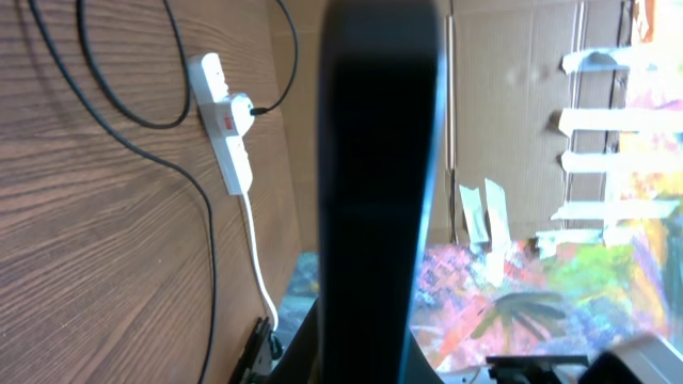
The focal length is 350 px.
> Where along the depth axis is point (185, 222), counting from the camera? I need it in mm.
Around 407 mm.
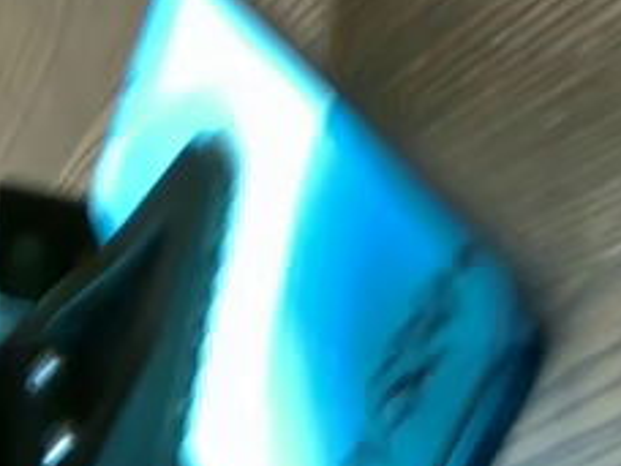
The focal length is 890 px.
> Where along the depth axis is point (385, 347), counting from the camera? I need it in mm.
Around 122 mm.
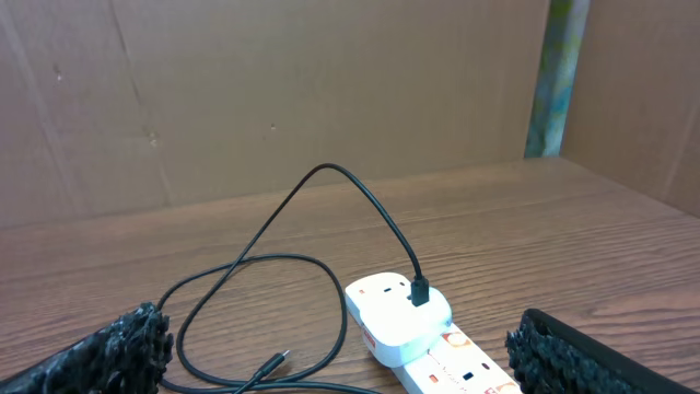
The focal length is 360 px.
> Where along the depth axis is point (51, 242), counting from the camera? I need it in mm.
Around 520 mm.
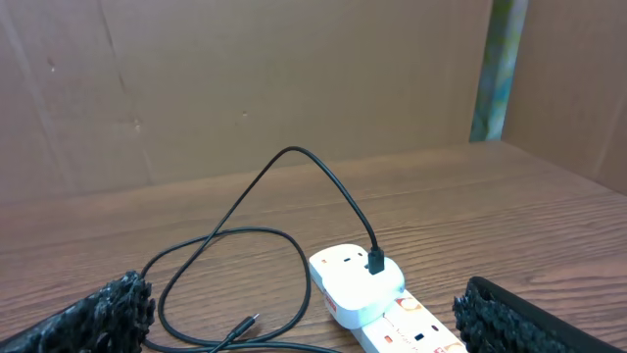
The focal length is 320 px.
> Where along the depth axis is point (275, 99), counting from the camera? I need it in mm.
Around 595 mm.
